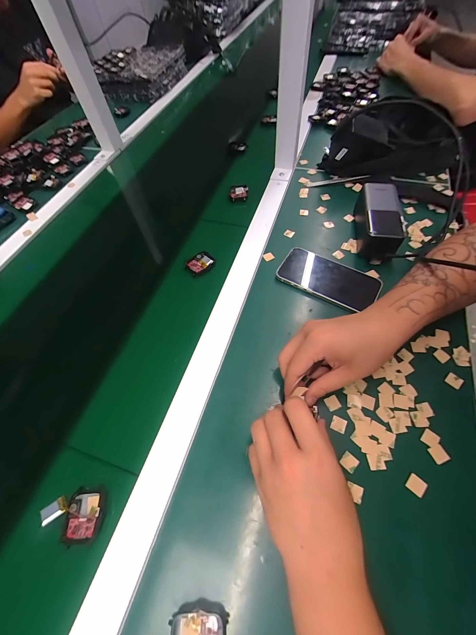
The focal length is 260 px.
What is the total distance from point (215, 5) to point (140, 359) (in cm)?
164.3

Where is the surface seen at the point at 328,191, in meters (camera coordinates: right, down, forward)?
(0.179, -0.252, 0.524)

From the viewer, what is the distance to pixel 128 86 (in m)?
0.851

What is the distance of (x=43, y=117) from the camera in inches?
35.89

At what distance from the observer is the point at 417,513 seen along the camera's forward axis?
25.3 centimetres

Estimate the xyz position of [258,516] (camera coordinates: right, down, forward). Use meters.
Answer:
(0.020, 0.195, 0.257)

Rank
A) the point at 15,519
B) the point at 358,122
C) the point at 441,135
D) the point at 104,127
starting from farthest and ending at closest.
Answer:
the point at 15,519, the point at 104,127, the point at 441,135, the point at 358,122

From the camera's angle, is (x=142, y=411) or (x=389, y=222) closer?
(x=389, y=222)

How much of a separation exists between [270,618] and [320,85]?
112.6 cm

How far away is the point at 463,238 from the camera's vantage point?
1.070ft

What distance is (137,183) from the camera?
2.433 ft

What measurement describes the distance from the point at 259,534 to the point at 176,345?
1.194 ft

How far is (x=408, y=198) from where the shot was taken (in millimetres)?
494

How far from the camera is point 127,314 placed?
104.9cm

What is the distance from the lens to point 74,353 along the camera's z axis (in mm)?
966

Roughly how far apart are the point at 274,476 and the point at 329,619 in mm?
89

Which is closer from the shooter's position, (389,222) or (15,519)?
(389,222)

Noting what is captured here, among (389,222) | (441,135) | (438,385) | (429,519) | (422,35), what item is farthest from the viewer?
(422,35)

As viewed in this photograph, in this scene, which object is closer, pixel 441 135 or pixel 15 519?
pixel 441 135

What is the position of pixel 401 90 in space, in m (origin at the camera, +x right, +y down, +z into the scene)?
(0.444, -0.615, 0.712)

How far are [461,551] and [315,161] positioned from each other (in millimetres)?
649

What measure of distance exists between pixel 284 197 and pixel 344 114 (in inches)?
14.64

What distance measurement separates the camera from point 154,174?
0.718 metres
